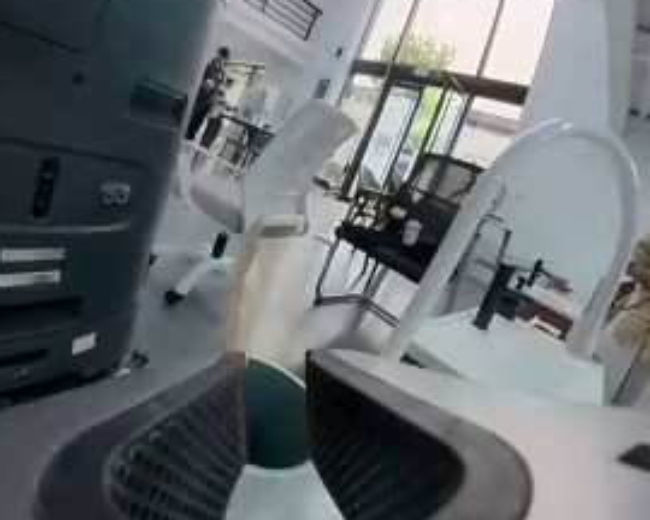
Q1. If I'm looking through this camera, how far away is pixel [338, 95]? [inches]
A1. It's 230.9 in away.

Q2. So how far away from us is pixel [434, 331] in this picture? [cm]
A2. Close to 77.4 cm.

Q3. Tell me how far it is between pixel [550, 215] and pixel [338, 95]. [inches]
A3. roughly 152.0 in

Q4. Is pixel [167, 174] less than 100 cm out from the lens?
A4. yes

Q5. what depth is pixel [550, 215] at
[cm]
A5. It's roughly 403.0 cm from the lens.

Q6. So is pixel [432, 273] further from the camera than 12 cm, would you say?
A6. yes

